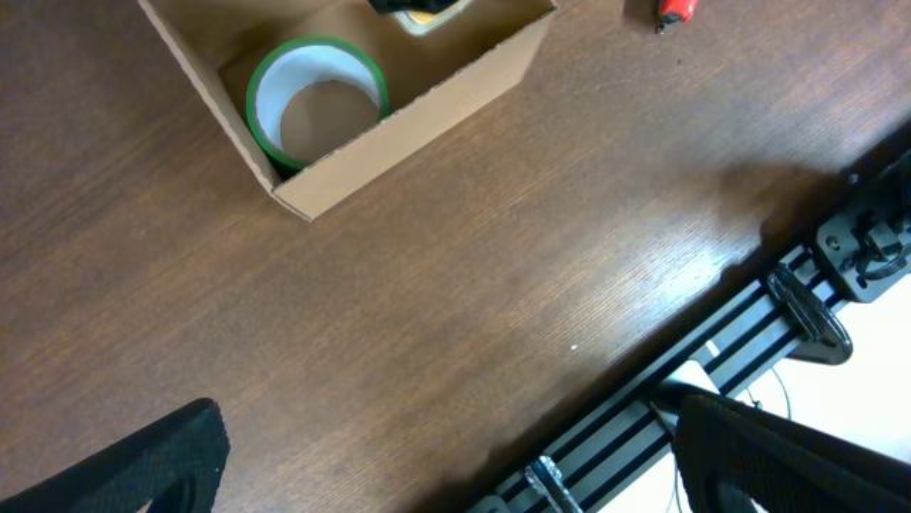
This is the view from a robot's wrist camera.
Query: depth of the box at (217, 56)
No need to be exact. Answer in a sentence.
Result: The box is at a depth of 13 inches.
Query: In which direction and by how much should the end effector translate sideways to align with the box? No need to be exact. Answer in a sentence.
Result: The left/right displacement of the box relative to the tool tip is 7 inches to the left.
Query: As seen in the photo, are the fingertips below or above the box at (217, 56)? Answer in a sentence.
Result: The fingertips appear below the box at (217, 56) in the photo.
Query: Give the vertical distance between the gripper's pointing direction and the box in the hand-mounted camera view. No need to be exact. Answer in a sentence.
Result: The up/down offset of the box from the tool axis, in the gripper frame, is 2 inches up.
